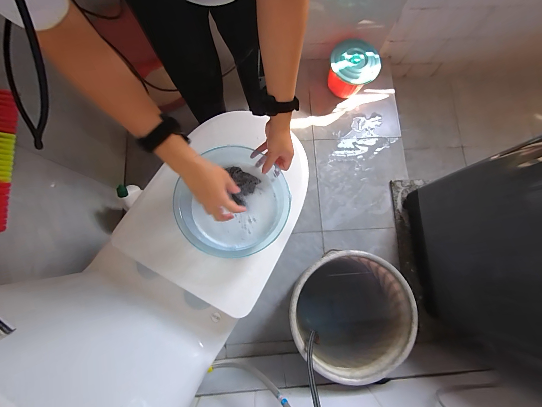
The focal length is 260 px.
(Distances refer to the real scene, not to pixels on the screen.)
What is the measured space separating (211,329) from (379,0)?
1395 mm

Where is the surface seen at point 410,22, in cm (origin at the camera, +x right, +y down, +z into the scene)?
(56.4, -73.3, 103.6)

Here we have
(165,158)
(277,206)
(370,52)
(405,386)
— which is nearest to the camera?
(165,158)

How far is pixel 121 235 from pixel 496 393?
1.03m

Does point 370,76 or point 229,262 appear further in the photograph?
point 370,76

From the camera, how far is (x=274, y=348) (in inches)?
37.74

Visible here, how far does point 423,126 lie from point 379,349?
1172 mm

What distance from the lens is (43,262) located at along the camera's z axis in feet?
2.07

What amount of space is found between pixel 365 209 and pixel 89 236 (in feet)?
3.30

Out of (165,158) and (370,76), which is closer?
(165,158)

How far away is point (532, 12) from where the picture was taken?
1.07 m

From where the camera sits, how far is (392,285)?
76.7 cm

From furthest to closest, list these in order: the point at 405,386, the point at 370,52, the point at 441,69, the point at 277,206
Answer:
1. the point at 441,69
2. the point at 370,52
3. the point at 405,386
4. the point at 277,206

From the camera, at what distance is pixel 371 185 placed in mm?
1100

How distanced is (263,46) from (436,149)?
1.31 meters

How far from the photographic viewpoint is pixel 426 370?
861 millimetres

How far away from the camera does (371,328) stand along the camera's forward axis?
3.258 ft

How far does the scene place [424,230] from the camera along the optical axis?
0.95 m

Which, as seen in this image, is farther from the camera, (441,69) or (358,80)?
(441,69)

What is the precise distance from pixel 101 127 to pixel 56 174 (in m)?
0.22

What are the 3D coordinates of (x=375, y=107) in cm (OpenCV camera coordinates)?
(47.9, -43.7, 117.1)

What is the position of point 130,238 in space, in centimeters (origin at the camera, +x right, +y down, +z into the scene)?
(-31.5, 7.9, 57.6)

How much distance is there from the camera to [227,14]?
21.92 inches
